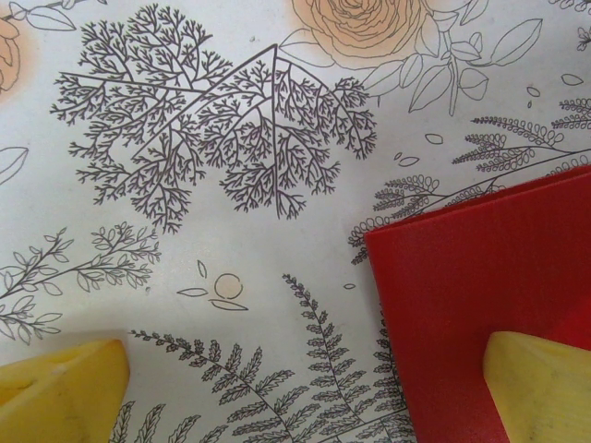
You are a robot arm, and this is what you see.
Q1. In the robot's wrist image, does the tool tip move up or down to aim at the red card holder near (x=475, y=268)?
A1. Up.

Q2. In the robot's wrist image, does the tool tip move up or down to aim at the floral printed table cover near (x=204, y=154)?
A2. Up.

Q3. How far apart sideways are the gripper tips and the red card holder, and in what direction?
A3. 4 centimeters right or so.

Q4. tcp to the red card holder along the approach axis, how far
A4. 1 centimeter from the fingertips.

